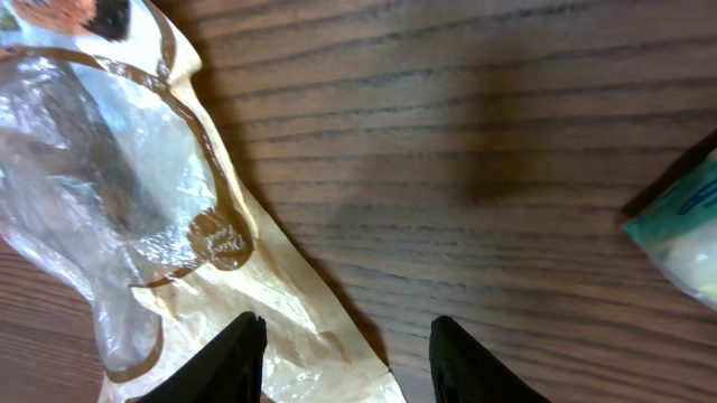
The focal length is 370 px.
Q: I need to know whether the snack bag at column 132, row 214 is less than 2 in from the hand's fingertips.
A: no
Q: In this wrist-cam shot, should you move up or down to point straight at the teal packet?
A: up
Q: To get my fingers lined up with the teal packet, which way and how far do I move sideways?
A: right: 3.3 in
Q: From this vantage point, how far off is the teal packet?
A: 3.7 in
